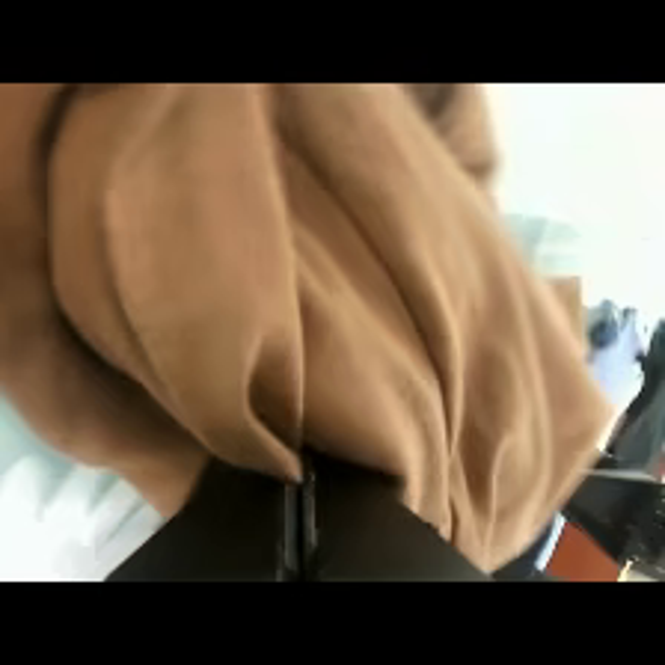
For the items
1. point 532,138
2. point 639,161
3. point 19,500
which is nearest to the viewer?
point 19,500

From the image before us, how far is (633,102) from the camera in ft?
1.632

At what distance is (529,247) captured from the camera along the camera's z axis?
0.425m

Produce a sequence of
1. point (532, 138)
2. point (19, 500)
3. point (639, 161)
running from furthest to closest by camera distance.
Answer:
point (639, 161)
point (532, 138)
point (19, 500)

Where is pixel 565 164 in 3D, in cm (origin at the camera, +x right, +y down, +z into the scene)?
(15.2, -10.7, 42.5)

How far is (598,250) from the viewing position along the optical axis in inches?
22.54

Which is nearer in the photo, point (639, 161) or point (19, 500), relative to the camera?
point (19, 500)

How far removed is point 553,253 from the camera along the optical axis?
0.471 metres

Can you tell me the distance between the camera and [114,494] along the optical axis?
206mm

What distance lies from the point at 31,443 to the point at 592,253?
49.1cm

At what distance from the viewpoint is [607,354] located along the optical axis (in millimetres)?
674

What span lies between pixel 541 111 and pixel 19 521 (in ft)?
1.016

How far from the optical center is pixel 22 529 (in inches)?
7.15

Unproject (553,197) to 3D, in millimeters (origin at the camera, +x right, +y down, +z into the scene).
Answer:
(146, -88, 428)

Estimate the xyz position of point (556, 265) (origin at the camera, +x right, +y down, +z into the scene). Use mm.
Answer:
(169, -54, 489)

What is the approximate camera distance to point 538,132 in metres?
0.369

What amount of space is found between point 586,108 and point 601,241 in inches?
6.90

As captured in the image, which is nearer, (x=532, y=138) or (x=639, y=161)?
(x=532, y=138)

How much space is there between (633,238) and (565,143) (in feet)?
0.980

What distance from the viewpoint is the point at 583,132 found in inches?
16.91

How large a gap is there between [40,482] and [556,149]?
336 mm
